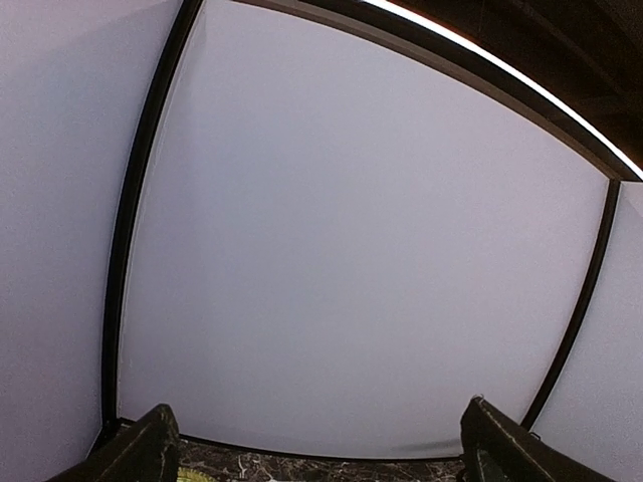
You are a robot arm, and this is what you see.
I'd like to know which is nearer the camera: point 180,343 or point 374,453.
point 180,343
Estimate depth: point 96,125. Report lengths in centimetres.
approx. 38.8 cm
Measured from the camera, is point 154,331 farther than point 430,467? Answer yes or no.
no
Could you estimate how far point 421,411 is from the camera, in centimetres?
approx. 78.0 cm
